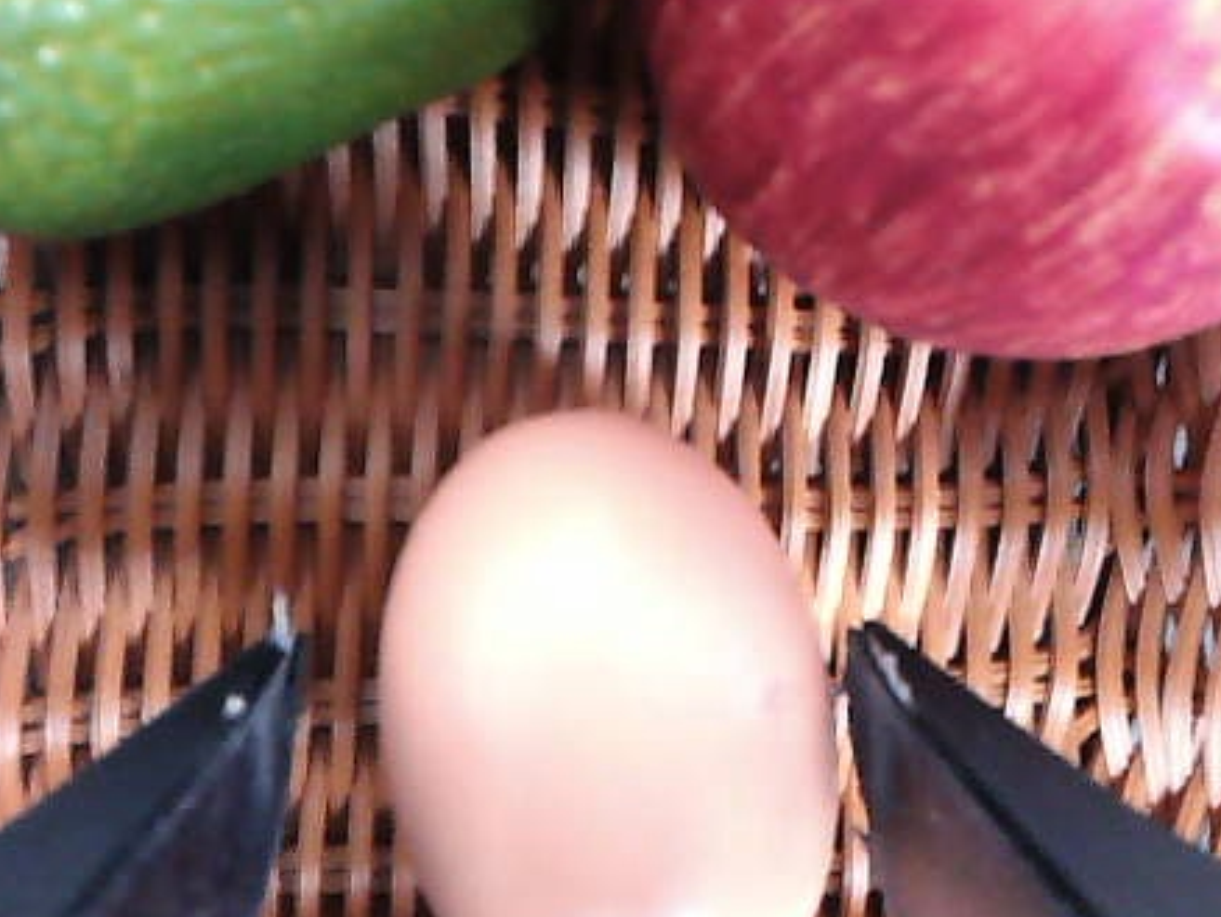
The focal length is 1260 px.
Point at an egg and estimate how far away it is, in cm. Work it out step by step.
Pixel: (611, 745)
Edge pixels: (380, 721), (832, 721)
Size in pixels = 832 - 380 = 452 px
True size ~ 4.2 cm
Depth = focal length * true size / size in pixels = 1260 * 4.2 / 452 = 11.7 cm
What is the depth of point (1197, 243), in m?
0.081
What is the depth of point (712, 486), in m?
0.117
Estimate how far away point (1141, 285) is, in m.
0.085
